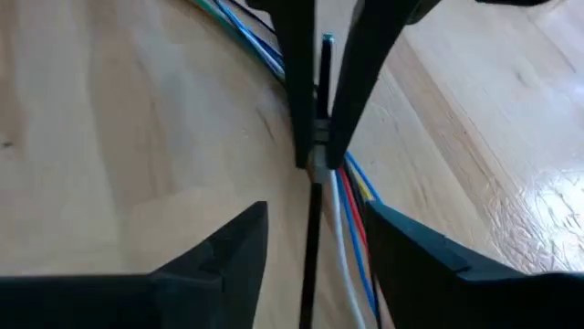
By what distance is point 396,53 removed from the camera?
0.679ft

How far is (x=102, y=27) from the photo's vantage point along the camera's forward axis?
0.553 ft

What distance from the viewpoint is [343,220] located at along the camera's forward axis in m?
0.147

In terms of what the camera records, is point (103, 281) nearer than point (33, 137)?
Yes

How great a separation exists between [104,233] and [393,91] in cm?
17.7

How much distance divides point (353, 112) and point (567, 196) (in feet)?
0.575

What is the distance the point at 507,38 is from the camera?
0.795 feet

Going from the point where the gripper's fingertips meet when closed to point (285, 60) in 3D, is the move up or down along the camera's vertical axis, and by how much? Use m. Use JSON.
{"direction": "up", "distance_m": 0.052}

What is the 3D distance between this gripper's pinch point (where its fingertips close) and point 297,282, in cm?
4.0

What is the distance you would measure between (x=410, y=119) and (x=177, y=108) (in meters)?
0.137

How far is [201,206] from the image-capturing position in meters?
0.137

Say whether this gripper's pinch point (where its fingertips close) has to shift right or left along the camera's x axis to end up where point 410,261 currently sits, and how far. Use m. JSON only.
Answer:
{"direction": "right", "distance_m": 0.019}

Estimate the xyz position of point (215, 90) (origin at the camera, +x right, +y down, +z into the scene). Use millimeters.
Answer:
(-43, -42, 165)

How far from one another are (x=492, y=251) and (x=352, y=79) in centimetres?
12.9

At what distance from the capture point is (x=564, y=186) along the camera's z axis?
0.186 meters

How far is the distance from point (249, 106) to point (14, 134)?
4.31 inches

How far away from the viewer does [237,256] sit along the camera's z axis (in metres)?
0.065

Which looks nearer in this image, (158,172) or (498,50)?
(158,172)

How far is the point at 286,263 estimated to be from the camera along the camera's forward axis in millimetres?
133

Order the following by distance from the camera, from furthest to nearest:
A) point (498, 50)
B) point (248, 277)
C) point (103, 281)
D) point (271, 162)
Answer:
point (498, 50)
point (271, 162)
point (248, 277)
point (103, 281)

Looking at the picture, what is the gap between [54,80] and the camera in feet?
0.488

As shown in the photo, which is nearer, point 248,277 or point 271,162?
point 248,277

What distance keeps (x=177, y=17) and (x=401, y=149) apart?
159 millimetres

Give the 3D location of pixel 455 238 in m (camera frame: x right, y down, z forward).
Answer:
(0.087, 0.038, 0.155)

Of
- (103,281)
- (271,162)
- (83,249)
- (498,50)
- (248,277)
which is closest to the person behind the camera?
(103,281)

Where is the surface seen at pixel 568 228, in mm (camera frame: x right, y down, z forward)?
(162, 37, 173)

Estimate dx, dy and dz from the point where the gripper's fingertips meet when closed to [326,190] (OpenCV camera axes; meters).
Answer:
(0.007, -0.006, 0.043)
